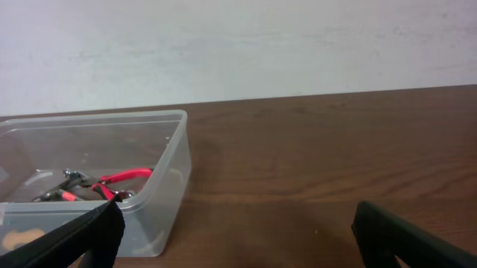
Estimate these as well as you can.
Prompt: How far ahead along the tool axis is the container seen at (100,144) from the TCP? [cm]
Response: 27.5 centimetres

Prompt: Relative to where the hand is now, is the container left or right?
Response: left

